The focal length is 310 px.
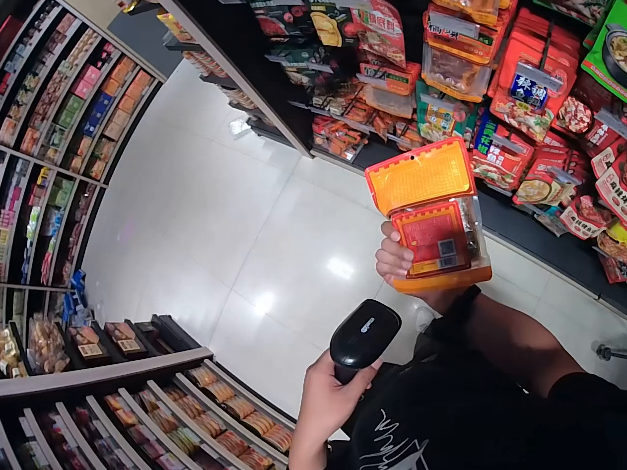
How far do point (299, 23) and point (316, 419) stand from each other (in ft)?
3.663

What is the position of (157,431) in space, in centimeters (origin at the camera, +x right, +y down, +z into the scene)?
(-70.8, 79.1, 97.2)

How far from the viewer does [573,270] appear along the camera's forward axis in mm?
1141

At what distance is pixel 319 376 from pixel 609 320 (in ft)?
5.723

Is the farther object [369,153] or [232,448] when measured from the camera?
[369,153]

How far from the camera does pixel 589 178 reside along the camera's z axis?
0.631m

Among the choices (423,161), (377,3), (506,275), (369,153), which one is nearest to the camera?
(423,161)

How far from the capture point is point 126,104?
2.274 meters

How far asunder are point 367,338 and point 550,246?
1419mm

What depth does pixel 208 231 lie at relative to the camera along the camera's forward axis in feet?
6.639

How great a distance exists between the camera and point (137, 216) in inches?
88.39

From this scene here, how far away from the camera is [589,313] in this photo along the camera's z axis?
109.1 centimetres

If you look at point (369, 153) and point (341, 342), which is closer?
point (341, 342)

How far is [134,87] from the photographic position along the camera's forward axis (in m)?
2.221

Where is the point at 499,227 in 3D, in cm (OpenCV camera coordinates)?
(91.5, -5.5, 131.0)

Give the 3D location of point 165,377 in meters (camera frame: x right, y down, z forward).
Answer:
(-0.842, 0.738, 1.394)

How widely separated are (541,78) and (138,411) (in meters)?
1.739

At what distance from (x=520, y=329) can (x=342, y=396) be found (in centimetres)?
28.8

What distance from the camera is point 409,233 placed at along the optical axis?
1.485 ft

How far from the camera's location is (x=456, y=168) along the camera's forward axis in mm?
429

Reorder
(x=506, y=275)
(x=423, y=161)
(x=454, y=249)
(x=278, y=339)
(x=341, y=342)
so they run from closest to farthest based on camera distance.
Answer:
(x=341, y=342)
(x=454, y=249)
(x=423, y=161)
(x=506, y=275)
(x=278, y=339)

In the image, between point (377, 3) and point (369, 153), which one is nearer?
point (377, 3)

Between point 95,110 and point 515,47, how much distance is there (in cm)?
289.8
